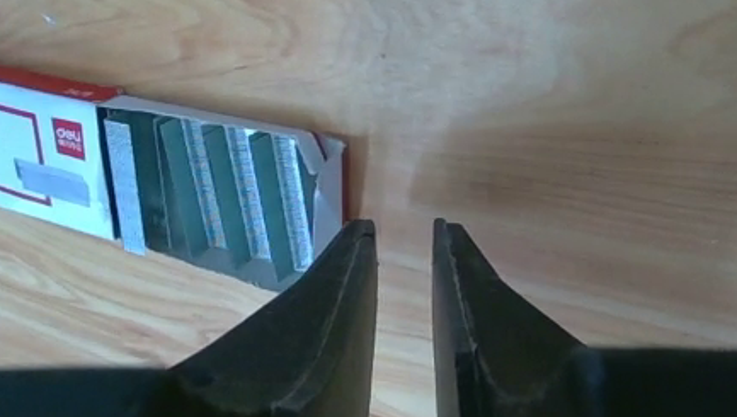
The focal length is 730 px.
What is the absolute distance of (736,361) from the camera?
0.109 feet

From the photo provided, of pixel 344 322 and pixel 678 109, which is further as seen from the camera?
pixel 678 109

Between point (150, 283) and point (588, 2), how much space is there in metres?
0.146

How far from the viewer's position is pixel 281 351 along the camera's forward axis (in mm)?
83

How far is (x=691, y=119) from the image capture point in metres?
0.127

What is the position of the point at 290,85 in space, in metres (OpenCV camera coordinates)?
(-0.017, -0.028, 0.163)

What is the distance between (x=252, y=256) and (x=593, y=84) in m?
0.094

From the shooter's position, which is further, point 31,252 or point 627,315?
point 31,252

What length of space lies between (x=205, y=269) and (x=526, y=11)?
105 mm

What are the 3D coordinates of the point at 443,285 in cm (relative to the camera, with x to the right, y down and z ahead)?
(1.2, 1.2, 11.6)

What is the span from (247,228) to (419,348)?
1.99 inches

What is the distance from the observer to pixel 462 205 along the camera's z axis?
157 mm

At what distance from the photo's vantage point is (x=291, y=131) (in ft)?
0.535

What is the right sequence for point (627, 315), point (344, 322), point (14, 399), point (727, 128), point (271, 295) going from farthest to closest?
point (271, 295) → point (627, 315) → point (727, 128) → point (344, 322) → point (14, 399)

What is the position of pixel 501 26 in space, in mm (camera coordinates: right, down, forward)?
(25, -35, 136)

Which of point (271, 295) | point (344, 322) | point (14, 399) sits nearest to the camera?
point (14, 399)

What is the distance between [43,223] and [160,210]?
0.061 m

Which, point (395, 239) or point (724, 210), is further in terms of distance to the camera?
point (395, 239)

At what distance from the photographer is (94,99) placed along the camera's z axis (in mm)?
180

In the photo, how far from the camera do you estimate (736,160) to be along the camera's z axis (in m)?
0.127

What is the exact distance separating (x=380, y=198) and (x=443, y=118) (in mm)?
26

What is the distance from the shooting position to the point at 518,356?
3.10 inches

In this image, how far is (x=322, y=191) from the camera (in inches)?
6.44
